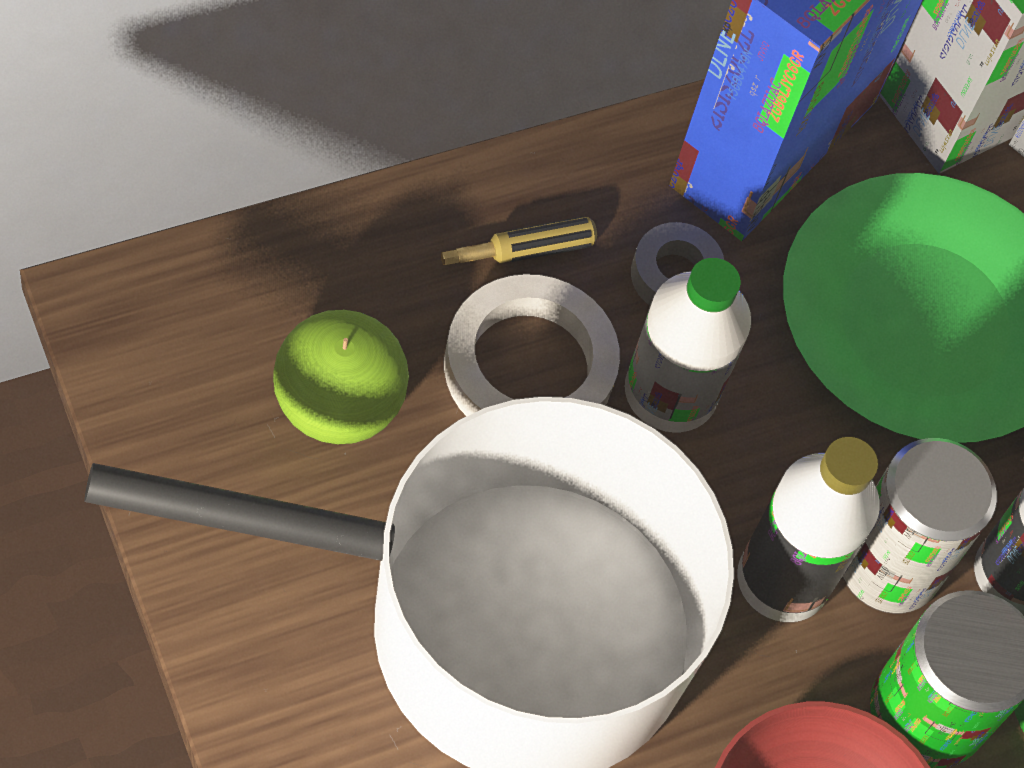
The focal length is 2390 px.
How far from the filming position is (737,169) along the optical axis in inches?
60.77

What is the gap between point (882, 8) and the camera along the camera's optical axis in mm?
1472

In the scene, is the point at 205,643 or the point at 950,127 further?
the point at 950,127

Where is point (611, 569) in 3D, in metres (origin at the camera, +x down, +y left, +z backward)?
(0.114, -0.061, -1.474)

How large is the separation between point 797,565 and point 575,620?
144mm

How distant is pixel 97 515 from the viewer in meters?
2.21

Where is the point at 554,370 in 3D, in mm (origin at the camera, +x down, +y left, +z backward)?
(-9, -27, -1537)

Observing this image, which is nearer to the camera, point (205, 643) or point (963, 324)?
point (205, 643)

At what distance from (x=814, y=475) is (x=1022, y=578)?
0.600 feet

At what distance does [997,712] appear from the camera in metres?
1.35

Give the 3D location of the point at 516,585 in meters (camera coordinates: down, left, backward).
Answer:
(0.123, -0.003, -1.462)

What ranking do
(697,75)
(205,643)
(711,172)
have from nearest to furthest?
(205,643) → (711,172) → (697,75)

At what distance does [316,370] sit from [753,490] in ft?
0.96

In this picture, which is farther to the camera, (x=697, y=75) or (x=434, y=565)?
(x=697, y=75)

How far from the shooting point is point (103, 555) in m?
2.19

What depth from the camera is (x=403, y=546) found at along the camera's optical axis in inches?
57.58

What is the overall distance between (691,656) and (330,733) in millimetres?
219

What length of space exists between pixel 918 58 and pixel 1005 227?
0.419 ft

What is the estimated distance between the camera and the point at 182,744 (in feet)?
6.95

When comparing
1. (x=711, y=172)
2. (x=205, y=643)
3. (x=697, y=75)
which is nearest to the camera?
(x=205, y=643)

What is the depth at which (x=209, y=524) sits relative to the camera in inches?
52.25

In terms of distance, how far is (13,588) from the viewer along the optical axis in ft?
7.10

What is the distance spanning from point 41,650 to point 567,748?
2.991 feet
